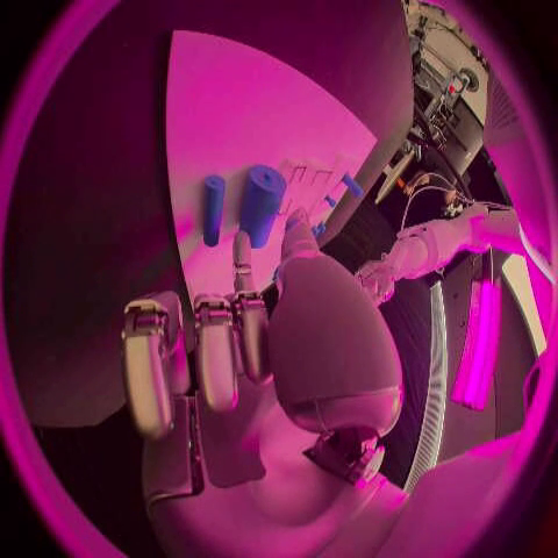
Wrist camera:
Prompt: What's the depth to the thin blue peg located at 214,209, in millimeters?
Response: Close to 103 millimeters.

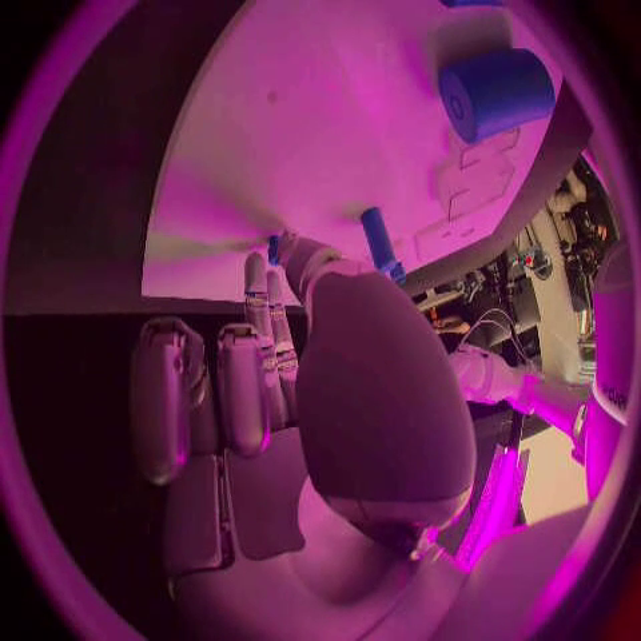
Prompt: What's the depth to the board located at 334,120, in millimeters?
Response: Close to 66 millimeters.

